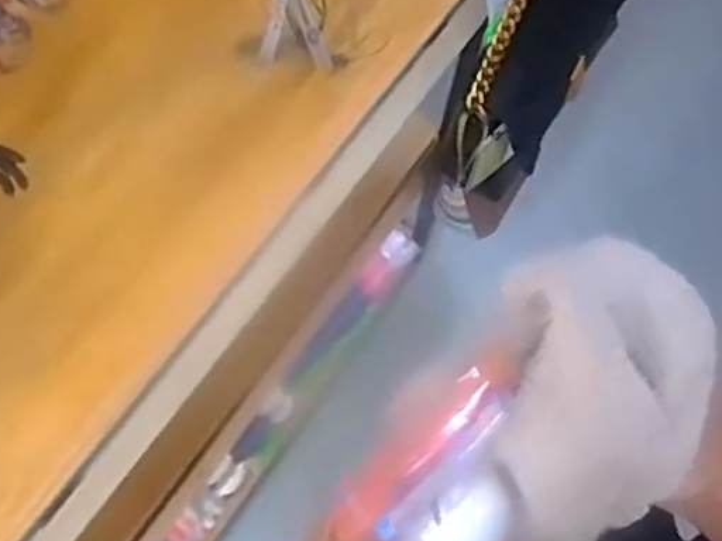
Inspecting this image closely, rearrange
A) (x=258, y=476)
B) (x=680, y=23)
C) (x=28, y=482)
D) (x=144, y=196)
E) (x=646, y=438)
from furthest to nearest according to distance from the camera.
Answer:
(x=680, y=23)
(x=258, y=476)
(x=144, y=196)
(x=28, y=482)
(x=646, y=438)

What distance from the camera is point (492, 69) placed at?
0.655 meters

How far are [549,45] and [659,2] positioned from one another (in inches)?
67.49

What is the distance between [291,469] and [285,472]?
0.011m

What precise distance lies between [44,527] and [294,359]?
0.818 metres

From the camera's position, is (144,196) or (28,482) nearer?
(28,482)

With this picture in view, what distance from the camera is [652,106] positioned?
7.683ft

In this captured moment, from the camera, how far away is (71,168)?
25.88 inches

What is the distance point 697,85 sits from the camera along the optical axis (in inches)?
90.10

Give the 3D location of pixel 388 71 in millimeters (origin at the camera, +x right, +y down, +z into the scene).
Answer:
(24, -175, 694)

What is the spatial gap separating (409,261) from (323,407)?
1.006 ft

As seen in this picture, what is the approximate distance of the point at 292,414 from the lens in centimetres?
141.4

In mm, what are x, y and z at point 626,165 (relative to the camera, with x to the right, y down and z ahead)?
(810, -319, 2392)

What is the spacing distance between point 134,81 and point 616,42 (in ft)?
6.274

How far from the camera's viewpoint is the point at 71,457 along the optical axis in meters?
0.609

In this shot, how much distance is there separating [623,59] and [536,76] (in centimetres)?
172.4

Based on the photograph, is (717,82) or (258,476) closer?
(258,476)

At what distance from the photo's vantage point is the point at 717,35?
222.4 centimetres

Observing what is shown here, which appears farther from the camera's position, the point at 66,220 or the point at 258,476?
the point at 258,476

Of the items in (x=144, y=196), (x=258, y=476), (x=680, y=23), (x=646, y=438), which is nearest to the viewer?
(x=646, y=438)

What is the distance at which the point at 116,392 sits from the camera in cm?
62.5

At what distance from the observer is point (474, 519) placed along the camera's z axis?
276mm

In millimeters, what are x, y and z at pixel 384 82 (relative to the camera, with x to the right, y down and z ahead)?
(20, -165, 693)
